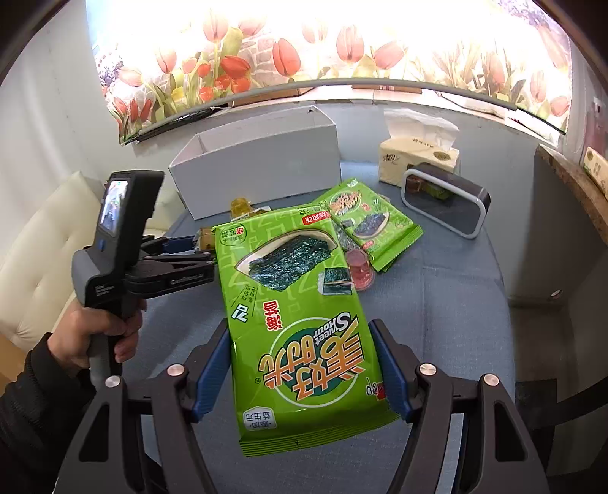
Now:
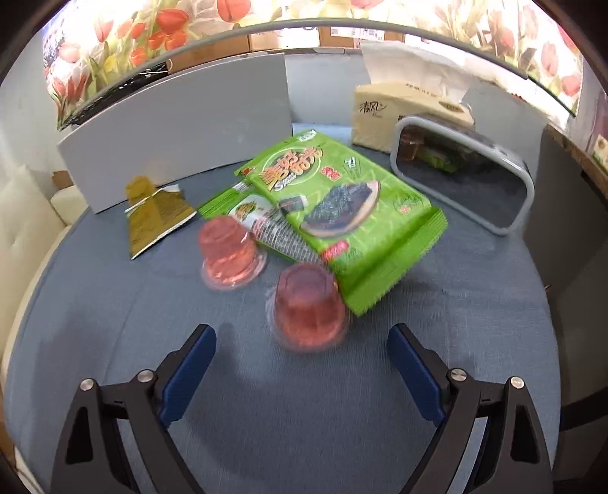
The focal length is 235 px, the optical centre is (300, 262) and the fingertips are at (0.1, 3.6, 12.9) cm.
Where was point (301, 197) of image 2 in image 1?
[352, 220]
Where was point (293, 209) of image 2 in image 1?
[348, 225]
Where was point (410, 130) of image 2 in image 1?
[412, 176]
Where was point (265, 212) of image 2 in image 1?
[333, 226]
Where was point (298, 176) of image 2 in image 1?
[350, 208]
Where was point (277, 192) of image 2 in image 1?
[340, 216]
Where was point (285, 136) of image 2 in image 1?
[336, 175]
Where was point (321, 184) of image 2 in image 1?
[361, 213]
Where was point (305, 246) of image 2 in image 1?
[354, 243]
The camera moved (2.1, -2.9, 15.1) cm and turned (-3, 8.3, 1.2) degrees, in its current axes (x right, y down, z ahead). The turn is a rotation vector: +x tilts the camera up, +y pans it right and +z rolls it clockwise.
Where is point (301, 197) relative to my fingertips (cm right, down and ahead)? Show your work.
Same point in image 1: (352, 220)
Lens distortion: small
Corrected for the turn = (352, 220) rotated by (3, -8.3, -1.2) degrees = (317, 207)
Shift in x = 317 - 301 = 16 px
Pixels from centre = 317 - 300 = 17 px
Depth = (focal length * move right - pixels from centre * move ahead) / shift = (235 * 2.1 - 17 * 15.1) / 16 = (493.5 - 256.7) / 16 = 236.8 / 16 = 14.8 cm
Right of the camera = (x - centre x) * depth / focal length = (301 - 300) * 14.8 / 235 = 0.1 cm
Down from the camera = (y - centre y) * depth / focal length = (197 - 262) * 14.8 / 235 = -4.1 cm
Offset = (right, down, depth) - fingertips = (0.1, -4.1, 14.8) - (0.1, 3.6, 12.9) = (0.0, -7.7, 1.9) cm
Would closing now pinch that exact spot? no
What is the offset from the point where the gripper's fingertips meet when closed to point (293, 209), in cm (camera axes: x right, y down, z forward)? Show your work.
Same point in image 1: (348, 225)
Lens distortion: too large to triangulate
Depth by eye ~ 13.6 cm
Right of the camera = (x - centre x) * depth / focal length = (293 - 300) * 13.6 / 235 = -0.4 cm
Down from the camera = (y - centre y) * depth / focal length = (209 - 262) * 13.6 / 235 = -3.1 cm
Offset = (right, down, depth) - fingertips = (-0.4, -3.1, 13.6) - (0.1, 3.6, 12.9) = (-0.5, -6.7, 0.7) cm
Would closing now pinch that exact spot? no
